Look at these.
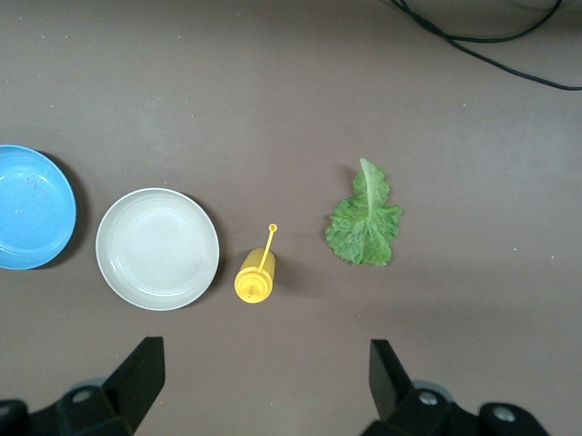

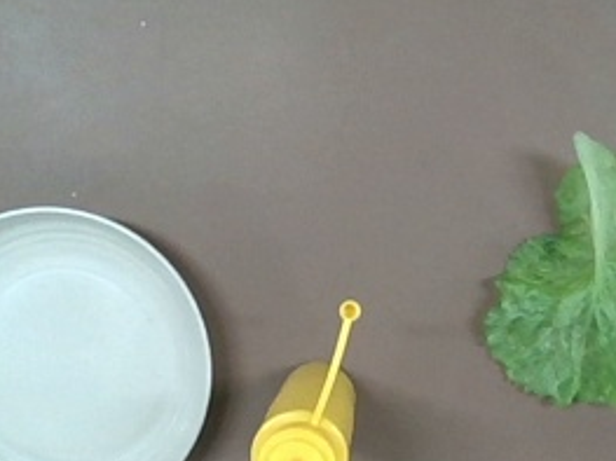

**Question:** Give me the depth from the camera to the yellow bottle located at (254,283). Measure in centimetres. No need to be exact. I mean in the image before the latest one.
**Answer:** Approximately 43 centimeters.

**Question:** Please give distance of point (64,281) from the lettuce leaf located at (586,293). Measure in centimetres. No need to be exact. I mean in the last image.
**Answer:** About 33 centimeters apart.

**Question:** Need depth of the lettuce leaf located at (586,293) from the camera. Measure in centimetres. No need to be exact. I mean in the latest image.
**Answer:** I'd estimate 54 centimeters.

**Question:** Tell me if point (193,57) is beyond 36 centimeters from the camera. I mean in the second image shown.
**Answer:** yep

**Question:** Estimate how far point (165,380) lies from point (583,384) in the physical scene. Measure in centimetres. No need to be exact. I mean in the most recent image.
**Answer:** It's about 27 centimeters.

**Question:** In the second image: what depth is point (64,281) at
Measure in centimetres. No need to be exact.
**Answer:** Approximately 59 centimeters.

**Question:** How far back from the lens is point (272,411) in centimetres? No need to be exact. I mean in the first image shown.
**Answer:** About 61 centimeters.

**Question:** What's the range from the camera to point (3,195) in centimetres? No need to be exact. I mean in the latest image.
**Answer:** About 60 centimeters.

